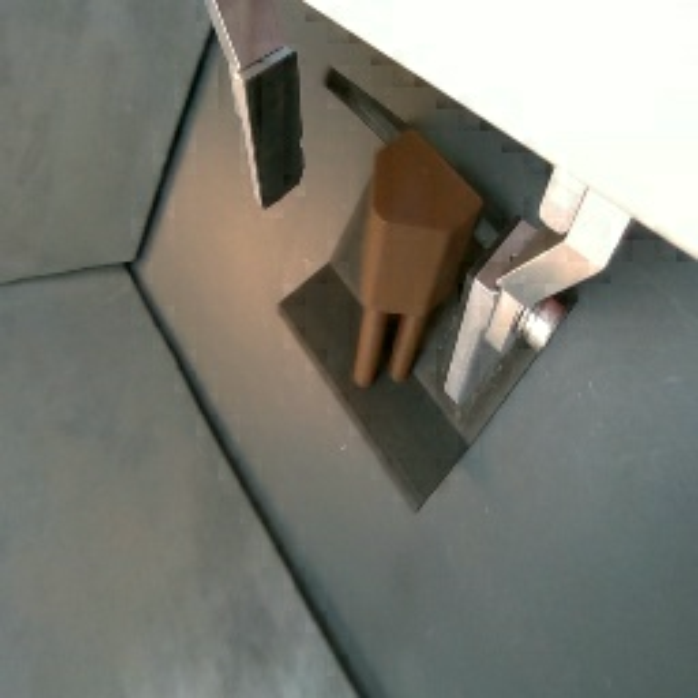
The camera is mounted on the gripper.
what's the real distance the spot at pixel <344, 590> to the spot at pixel <309, 524>
Reply in plain English.

4.1 centimeters or so.

What distance separates the spot at pixel <53, 325> from the spot at pixel <205, 481>? Reply in plain English.

18.7 centimeters or so.

Is it the spot at pixel <53, 325> or the spot at pixel <164, 614> that's farther from the camera? Reply in plain English.

Farther: the spot at pixel <53, 325>

what depth is the spot at pixel <344, 590> at
Reply in plain English.

It's about 29.0 centimeters away.

Can you tell how far the spot at pixel <309, 524> is from the camera? Reply in plain English.

30.4 centimeters or so.

Depth to the spot at pixel <189, 418>, please. Reply in plain English.

Estimated at 34.5 centimeters.

